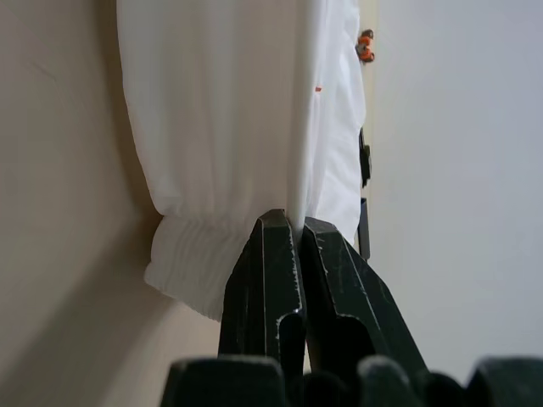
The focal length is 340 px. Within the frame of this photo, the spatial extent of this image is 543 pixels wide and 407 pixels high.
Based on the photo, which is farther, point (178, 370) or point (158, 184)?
point (158, 184)

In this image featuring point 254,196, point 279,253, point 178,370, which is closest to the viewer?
point 178,370

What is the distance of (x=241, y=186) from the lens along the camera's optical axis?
9.9cm

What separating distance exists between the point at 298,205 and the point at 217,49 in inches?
1.76

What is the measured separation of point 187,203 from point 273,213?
0.041 meters

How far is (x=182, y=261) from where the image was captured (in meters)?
0.110

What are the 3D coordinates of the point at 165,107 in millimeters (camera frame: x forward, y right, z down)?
(97, -29, -27)

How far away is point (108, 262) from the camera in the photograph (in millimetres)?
106

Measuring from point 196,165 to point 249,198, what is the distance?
20mm

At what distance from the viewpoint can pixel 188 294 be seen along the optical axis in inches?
4.22

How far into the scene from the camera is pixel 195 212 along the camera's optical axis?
0.363 ft

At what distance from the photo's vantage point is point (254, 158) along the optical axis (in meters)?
0.093

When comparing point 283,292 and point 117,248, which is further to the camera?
point 117,248

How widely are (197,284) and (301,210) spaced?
0.048 meters

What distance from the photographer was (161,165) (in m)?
0.104

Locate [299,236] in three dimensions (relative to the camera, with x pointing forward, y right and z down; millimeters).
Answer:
(77, 8, 8)

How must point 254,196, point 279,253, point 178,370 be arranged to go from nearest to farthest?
point 178,370 → point 279,253 → point 254,196

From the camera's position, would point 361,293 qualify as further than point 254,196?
No

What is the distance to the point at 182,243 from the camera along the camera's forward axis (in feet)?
0.364

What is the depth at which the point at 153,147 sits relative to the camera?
10.2 centimetres

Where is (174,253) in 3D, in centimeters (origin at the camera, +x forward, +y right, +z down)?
(11.1, -3.0, 1.8)

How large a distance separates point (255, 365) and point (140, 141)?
7.6cm

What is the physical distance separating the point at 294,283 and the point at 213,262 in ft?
0.161
